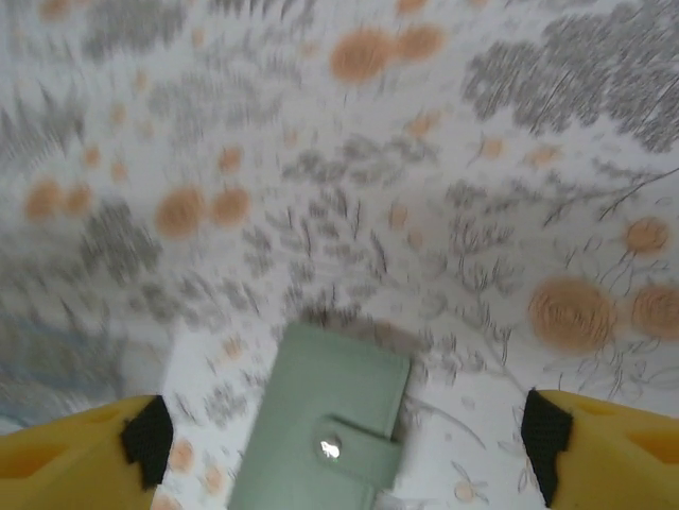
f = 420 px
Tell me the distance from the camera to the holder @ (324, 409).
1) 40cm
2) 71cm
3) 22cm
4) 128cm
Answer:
3
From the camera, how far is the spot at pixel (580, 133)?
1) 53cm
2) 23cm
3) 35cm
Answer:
2
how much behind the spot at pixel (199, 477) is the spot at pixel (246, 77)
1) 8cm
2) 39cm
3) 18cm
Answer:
1
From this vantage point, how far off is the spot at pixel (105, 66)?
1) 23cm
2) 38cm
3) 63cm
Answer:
2
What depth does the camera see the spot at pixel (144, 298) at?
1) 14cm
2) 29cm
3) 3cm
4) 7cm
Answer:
2
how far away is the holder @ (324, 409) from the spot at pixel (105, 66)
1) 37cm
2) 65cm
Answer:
1
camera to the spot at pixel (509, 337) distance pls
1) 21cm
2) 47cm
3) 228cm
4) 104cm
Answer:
1
